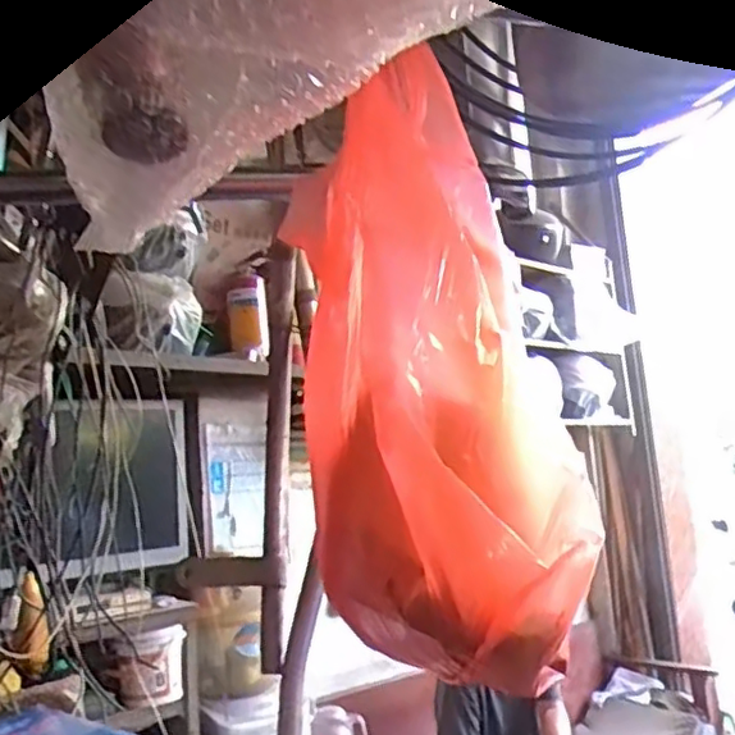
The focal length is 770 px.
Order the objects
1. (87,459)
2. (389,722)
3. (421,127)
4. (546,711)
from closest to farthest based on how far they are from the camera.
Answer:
(421,127)
(87,459)
(546,711)
(389,722)

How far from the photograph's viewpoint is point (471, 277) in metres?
0.32

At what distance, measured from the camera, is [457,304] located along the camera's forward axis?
0.32 metres

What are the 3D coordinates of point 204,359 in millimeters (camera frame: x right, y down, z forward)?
(-474, -24, 2225)

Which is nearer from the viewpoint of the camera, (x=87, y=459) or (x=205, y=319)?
(x=87, y=459)

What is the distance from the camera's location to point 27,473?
1.08 meters

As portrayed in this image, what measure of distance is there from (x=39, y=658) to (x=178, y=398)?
1.06 m

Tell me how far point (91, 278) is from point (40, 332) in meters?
0.08

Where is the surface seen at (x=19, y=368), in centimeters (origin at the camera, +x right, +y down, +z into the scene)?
(-39.8, 0.1, 87.8)

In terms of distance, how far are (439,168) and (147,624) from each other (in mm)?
1624

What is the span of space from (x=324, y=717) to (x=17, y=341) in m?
1.50

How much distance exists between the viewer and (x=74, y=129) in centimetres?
32.2

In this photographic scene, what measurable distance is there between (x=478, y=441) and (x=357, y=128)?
17.2 centimetres

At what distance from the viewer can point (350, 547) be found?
35.9 cm

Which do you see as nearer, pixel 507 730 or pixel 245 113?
pixel 245 113

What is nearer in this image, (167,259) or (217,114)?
(217,114)

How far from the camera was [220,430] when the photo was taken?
7.283ft

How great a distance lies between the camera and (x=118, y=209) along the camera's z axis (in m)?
0.38

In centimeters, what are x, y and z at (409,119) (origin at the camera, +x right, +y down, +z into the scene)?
(2.0, -12.0, 37.3)

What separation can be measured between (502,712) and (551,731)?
0.619 feet

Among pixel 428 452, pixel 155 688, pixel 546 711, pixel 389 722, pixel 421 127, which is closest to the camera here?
pixel 428 452

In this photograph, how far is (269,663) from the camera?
2.404 ft

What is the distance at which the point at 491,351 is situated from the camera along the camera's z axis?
317 millimetres
